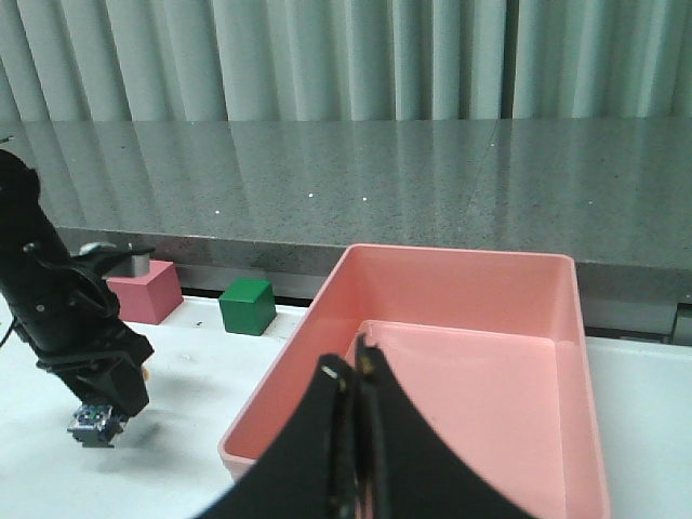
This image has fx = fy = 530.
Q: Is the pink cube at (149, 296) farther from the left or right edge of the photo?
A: right
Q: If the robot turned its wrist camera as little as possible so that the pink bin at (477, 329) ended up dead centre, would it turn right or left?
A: right
